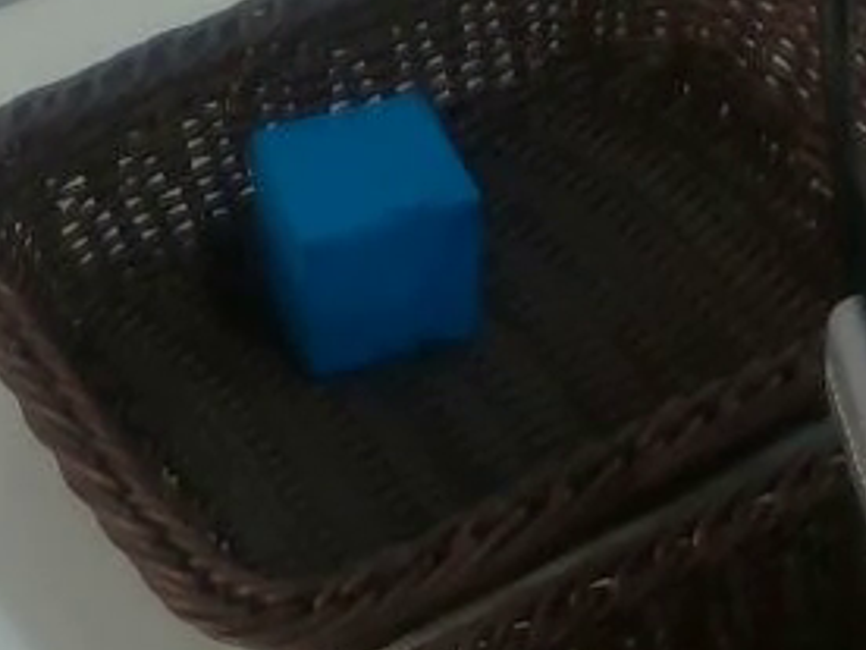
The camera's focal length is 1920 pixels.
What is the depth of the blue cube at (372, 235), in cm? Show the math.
Actual span: about 6.7 cm
Edges: (342, 111), (402, 352)
Span in pixels = sqrt((402 - 342)^2 + (352 - 111)^2) = 248 px
Distance = focal length * actual span / span in pixels = 1920 * 6.7 / 248 = 51.9 cm
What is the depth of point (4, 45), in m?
0.649
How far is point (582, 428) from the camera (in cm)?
53.0
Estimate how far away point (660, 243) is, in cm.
56.7
